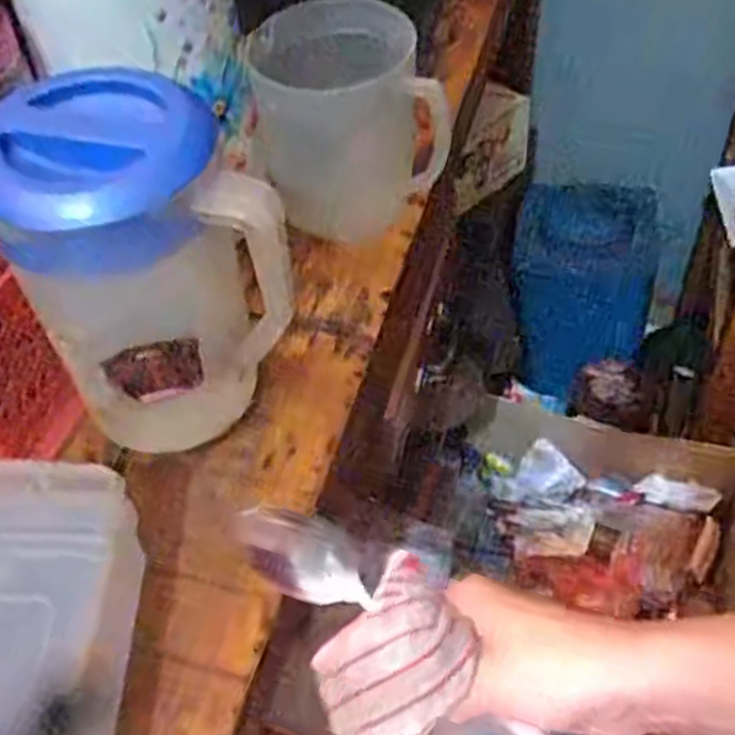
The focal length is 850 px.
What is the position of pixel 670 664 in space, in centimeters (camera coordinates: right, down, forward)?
(11.5, 11.3, 32.9)

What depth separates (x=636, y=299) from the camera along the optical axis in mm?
1559

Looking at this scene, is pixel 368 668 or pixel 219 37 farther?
pixel 219 37

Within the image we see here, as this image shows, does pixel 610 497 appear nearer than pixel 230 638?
No

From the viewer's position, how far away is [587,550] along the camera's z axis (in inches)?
48.53

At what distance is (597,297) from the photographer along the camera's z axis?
154.9cm

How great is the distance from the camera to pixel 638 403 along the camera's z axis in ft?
5.22

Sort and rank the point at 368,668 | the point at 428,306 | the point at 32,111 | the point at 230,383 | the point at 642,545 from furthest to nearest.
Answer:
the point at 428,306
the point at 642,545
the point at 230,383
the point at 32,111
the point at 368,668

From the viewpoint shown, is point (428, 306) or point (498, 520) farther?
point (428, 306)

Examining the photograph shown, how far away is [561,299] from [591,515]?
42.9 centimetres

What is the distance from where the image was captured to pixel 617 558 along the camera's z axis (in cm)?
122.2

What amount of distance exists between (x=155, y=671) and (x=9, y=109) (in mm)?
325

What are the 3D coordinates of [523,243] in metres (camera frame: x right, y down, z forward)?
(0.268, -0.213, 1.474)

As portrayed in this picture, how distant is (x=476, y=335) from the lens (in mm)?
1546

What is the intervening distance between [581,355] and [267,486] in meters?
1.13

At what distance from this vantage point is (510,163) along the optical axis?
4.450ft

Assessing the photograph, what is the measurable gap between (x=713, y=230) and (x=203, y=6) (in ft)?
3.80

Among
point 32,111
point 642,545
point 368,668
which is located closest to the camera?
point 368,668

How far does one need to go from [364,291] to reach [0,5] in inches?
12.79

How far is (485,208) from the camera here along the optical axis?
56.14 inches

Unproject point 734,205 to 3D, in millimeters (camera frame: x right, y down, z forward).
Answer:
(536, -236, 1257)

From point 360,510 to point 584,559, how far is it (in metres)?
0.41

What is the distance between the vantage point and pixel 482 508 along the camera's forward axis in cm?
135.0
